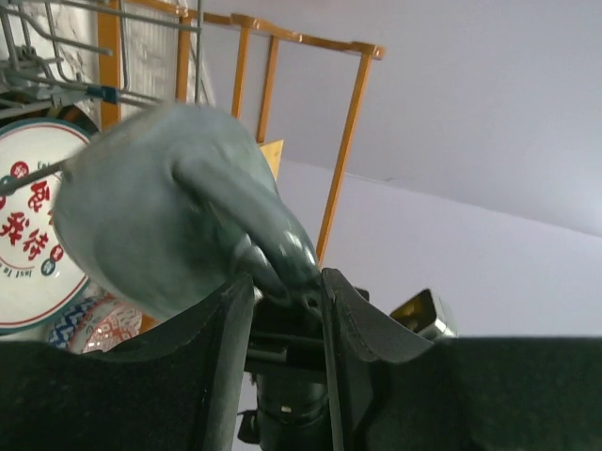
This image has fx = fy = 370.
- Is 'go right' good advice for getting the gripper to the grey-teal mug, judging by the camera view?
- No
- Where would the grey-teal mug land, bottom or top, once the image is given a quarter-turn counterclockwise?
- Bottom
